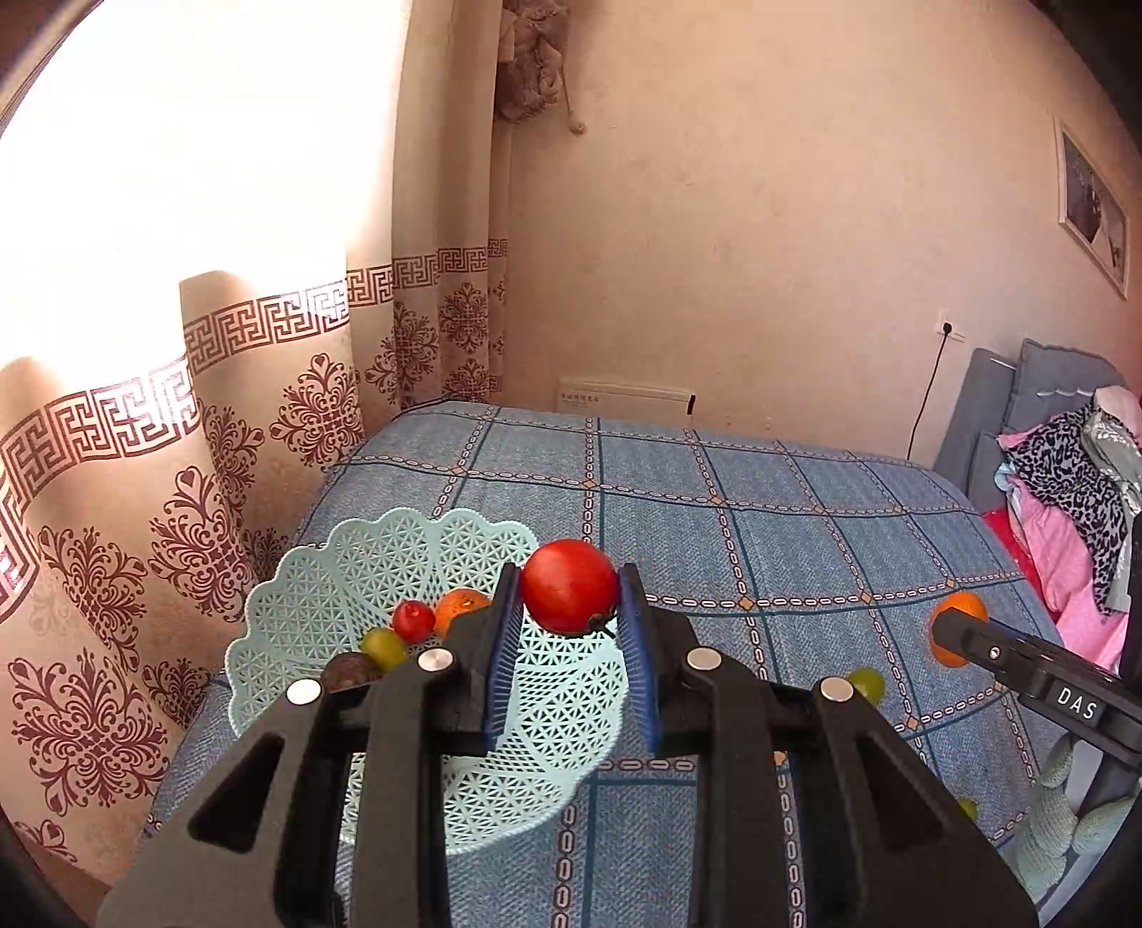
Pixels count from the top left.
(1) If the fingers spread to 61mm, is the red tomato at pixel <569, 581> narrow enough for them?
Solution: yes
(2) does moving the light blue lattice basket at pixel <327, 594> to the red tomato at pixel <569, 581> mean bringing it closer to the camera or farther from the camera?
Solution: closer
(3) Which horizontal direction does the light blue lattice basket at pixel <327, 594> take toward the red tomato at pixel <569, 581> in this image, right or left?
Solution: right
